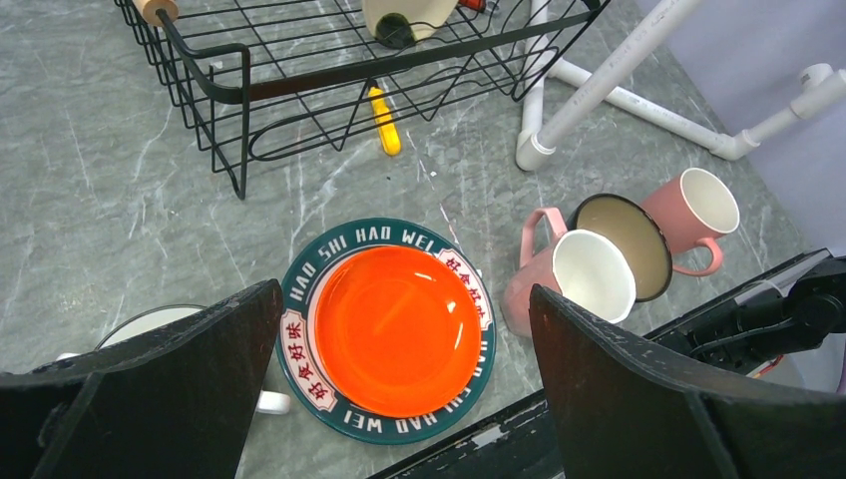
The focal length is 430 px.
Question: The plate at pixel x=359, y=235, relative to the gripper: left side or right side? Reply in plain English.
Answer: It's left for the plate at pixel x=359, y=235.

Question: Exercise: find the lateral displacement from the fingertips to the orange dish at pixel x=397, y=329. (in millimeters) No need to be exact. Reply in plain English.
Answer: Looks like 17 mm to the left.

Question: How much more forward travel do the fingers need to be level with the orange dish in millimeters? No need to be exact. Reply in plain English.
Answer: 104 mm forward.

